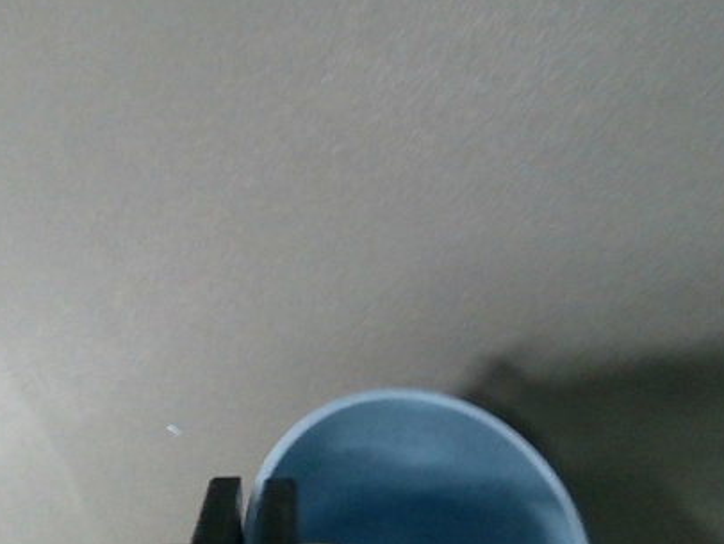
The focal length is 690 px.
The distance from the camera to the cup at (437,505) comes out to 0.187 metres.
In this image, the depth of pixel (364,74) is roughly 0.185 metres.
In this image, the depth of pixel (411,477) is roughly 0.185 metres.
Pixel (493,222) appears at a camera distance of 0.179 metres.
